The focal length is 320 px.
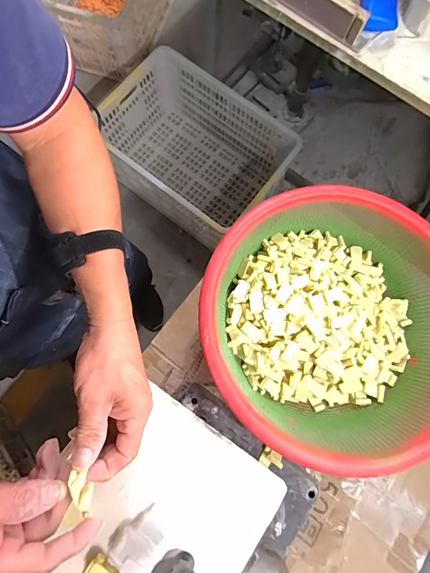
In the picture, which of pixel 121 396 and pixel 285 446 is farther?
pixel 285 446

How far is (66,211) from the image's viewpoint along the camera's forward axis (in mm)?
300

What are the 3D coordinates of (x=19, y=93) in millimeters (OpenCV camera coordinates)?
(-144, -143, 224)

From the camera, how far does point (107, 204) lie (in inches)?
12.45

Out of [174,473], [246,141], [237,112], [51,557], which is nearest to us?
[51,557]

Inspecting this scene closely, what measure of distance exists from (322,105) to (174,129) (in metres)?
0.692

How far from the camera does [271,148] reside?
112.5cm

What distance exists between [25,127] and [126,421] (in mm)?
267

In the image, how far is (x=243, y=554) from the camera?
0.348 meters

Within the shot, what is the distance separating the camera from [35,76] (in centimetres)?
22.8

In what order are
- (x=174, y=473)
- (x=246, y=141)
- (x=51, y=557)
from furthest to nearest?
(x=246, y=141) > (x=174, y=473) > (x=51, y=557)

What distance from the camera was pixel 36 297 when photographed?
1.460ft

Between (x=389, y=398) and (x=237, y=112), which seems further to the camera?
(x=237, y=112)

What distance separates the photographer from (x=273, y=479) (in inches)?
14.69

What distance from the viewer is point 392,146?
119.6cm

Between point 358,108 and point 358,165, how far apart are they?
274 millimetres

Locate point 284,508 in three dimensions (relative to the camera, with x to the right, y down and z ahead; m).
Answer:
(0.115, 0.367, 0.566)

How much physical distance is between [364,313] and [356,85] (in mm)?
1064

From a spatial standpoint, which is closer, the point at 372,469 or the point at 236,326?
the point at 372,469

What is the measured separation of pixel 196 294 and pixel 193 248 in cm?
60.0

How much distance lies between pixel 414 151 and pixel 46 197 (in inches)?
52.24

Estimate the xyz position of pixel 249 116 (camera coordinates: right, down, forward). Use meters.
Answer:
(0.118, -0.584, 1.055)

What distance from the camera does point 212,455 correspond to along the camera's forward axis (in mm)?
370
